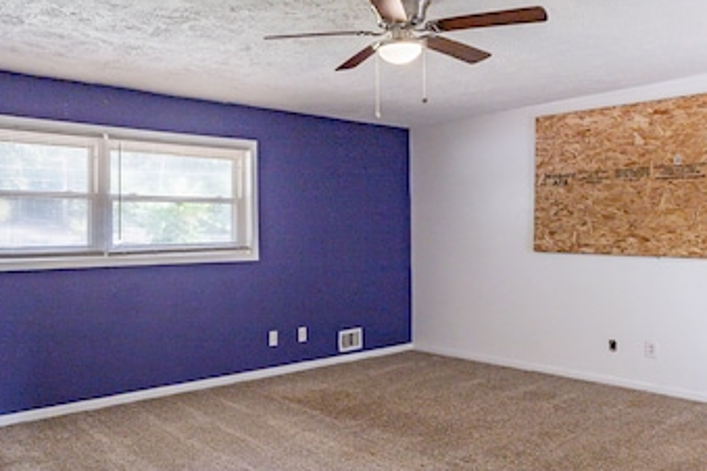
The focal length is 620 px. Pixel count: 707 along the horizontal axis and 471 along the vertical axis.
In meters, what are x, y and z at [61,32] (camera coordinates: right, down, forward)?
(-1.68, -1.17, 3.37)

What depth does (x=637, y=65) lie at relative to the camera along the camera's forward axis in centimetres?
474

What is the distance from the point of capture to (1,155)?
13.3 feet

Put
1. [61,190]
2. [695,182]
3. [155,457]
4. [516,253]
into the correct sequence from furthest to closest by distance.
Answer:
1. [516,253]
2. [695,182]
3. [61,190]
4. [155,457]

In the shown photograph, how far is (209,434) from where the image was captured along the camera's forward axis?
3968 mm

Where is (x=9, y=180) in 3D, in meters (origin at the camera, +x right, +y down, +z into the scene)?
(-2.45, -0.39, 4.09)

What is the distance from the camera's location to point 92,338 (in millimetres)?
4465

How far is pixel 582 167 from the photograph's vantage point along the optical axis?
18.9ft

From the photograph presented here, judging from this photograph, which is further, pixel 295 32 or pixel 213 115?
pixel 213 115

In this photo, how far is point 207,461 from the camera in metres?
3.49

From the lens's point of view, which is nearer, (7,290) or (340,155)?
(7,290)

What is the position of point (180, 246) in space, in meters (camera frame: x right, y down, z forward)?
(-1.49, 0.10, 5.07)

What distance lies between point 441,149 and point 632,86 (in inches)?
76.0

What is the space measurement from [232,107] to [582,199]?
320 cm

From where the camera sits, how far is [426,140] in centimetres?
694

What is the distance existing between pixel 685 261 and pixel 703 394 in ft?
3.41

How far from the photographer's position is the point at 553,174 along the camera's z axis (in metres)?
5.92

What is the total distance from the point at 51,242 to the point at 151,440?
1.65 meters

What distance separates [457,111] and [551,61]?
175 cm

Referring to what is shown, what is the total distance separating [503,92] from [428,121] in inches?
53.2

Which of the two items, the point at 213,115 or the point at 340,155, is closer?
the point at 213,115

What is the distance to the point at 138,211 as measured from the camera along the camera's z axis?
4.82 metres

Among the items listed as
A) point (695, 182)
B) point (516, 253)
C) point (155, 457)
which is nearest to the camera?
point (155, 457)
